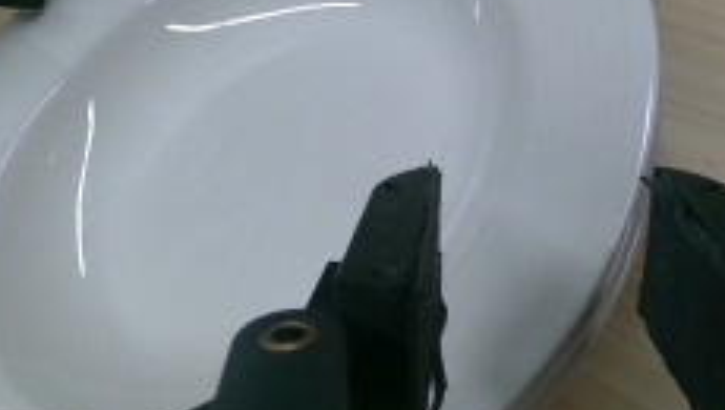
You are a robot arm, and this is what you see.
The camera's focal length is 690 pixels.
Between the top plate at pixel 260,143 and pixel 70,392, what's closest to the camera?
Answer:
pixel 70,392
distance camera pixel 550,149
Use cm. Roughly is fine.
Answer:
15
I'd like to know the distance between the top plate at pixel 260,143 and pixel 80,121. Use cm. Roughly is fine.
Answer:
6
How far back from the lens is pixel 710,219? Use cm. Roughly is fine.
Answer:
8
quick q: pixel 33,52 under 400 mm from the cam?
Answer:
Yes.
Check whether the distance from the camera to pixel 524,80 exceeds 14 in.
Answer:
No.
